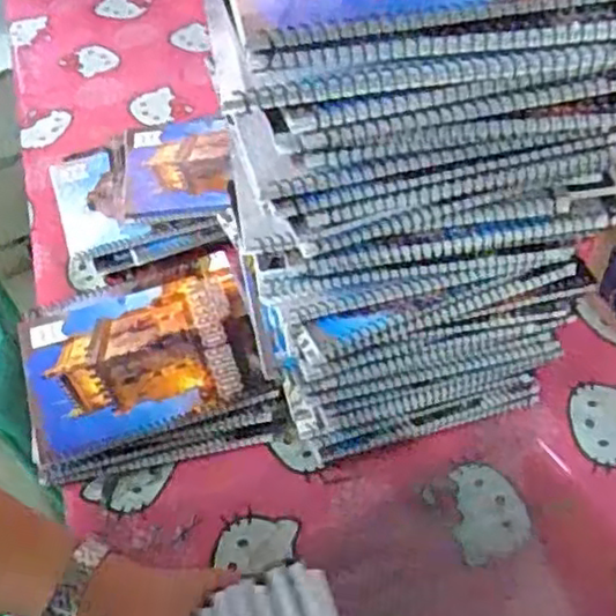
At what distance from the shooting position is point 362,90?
0.36 m

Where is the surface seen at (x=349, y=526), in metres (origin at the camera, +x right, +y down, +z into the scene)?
(0.032, 0.172, 0.616)

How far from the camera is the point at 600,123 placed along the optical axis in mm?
399

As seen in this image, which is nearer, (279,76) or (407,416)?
(279,76)

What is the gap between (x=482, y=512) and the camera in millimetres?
623

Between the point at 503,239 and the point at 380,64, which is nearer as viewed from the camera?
the point at 380,64

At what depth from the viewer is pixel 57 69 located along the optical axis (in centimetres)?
104.1

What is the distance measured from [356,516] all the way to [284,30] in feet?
1.33

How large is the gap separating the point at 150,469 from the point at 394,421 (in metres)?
0.21

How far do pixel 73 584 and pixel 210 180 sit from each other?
0.47m

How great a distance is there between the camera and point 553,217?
0.47 meters

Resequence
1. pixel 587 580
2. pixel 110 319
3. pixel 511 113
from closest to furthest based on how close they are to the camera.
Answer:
1. pixel 511 113
2. pixel 587 580
3. pixel 110 319

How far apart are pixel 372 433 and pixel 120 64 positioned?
674mm

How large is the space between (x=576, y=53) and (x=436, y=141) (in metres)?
0.08

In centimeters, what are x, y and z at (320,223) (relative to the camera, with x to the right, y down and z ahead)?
(0.7, -4.7, 42.2)

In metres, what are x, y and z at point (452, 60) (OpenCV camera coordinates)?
(0.068, -0.117, 0.362)

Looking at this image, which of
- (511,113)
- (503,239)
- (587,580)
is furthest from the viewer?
(587,580)

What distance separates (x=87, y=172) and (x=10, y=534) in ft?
1.64

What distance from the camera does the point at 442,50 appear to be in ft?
1.19

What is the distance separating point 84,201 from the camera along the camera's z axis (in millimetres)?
813

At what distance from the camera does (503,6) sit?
355 millimetres

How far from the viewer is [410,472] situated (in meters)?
0.65

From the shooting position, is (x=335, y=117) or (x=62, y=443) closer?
(x=335, y=117)
